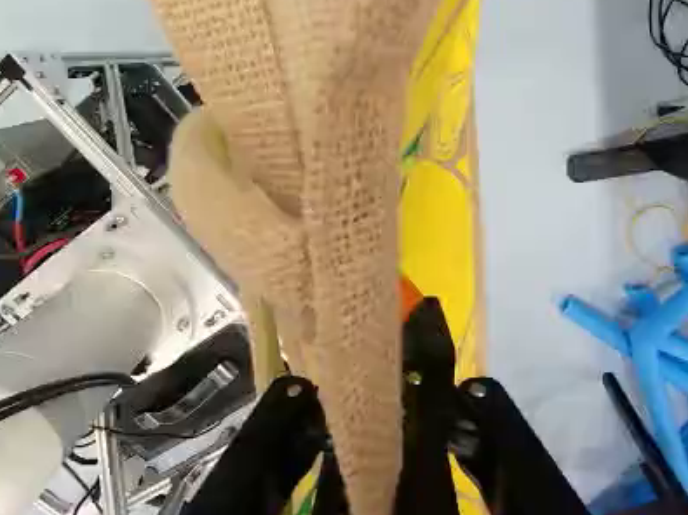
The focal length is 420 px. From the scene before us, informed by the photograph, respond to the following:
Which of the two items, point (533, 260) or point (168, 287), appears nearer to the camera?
point (168, 287)

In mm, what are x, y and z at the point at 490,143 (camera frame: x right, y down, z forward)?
(357, -279, 973)

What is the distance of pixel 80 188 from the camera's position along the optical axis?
0.621m

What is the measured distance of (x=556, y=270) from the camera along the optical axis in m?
1.113

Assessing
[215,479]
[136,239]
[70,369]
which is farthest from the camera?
[136,239]

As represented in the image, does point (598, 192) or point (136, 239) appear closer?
point (136, 239)

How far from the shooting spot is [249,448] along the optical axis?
115mm

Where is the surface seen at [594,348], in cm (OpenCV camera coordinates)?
(75.0, 27.5, 121.9)

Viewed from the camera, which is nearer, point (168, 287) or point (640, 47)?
point (168, 287)

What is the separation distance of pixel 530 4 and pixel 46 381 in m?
1.027

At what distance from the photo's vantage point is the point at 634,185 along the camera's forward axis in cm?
98.1

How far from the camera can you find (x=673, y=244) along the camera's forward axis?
3.410ft

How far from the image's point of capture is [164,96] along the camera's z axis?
2.178 feet

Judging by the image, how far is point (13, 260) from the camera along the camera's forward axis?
0.606 m

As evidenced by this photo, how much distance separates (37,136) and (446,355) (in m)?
0.652

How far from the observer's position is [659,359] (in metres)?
1.036

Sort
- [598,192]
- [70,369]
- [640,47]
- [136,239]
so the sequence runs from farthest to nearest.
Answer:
[598,192] > [640,47] > [136,239] > [70,369]

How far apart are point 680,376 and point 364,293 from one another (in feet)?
4.480

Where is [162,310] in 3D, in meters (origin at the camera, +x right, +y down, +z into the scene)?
(-0.217, 0.062, 0.534)

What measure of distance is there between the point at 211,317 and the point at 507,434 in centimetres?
47.9

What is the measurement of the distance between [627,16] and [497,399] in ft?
3.509

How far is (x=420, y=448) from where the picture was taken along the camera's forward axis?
0.366ft

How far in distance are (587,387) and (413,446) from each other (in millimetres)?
1436
